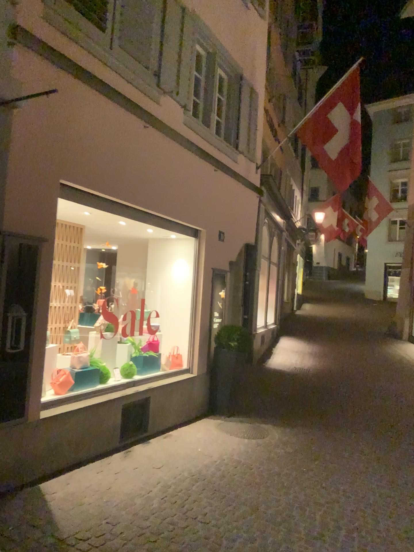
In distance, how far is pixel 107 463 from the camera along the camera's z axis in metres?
4.53

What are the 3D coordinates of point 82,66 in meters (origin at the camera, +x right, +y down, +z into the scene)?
(-1.19, -1.94, 4.39)

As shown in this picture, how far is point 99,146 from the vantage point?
462 centimetres

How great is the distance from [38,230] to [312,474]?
3.68 metres

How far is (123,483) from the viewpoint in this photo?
13.6ft

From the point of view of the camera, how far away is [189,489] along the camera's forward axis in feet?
13.8

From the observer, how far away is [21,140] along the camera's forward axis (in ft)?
12.4

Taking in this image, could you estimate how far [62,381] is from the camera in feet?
15.5

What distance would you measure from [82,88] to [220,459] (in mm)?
4036

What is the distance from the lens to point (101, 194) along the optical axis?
182 inches

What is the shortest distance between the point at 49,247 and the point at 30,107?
1.19 m

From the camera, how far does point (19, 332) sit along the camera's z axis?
3768 millimetres

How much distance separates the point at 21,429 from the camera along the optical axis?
381 cm

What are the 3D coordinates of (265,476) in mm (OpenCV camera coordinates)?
(597, 2088, 4656)

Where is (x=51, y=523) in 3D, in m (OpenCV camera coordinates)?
(-1.10, 1.81, 3.29)

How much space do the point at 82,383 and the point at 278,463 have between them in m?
2.29

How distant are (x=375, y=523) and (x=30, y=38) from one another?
5099mm
